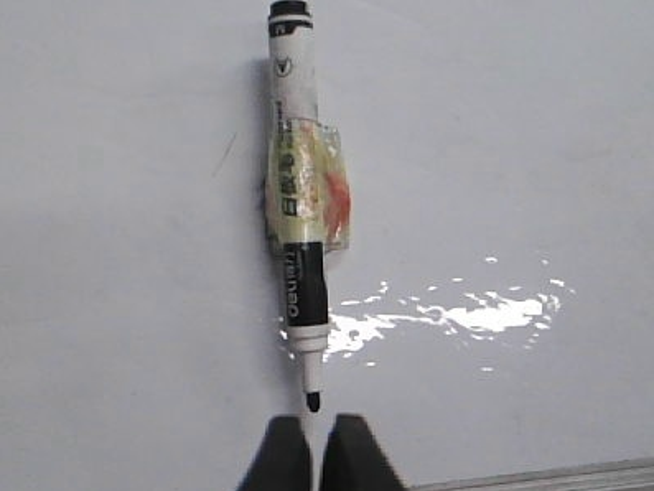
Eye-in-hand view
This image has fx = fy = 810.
Point (x=523, y=88) is how far from the camera?
30.3 cm.
From the camera, how far is point (x=501, y=480)?
29.5 cm.
dist point (x=501, y=480) to point (x=122, y=391)?
13.9 cm.
Give the depth of point (x=252, y=223) relative to the camera.
29.0 cm.
Estimate depth: point (x=575, y=172).
30.3 cm.
How far from the camera would you say point (x=122, y=391) is?
28.1 cm.
What is the depth value of point (x=14, y=241)?
28.0 cm.
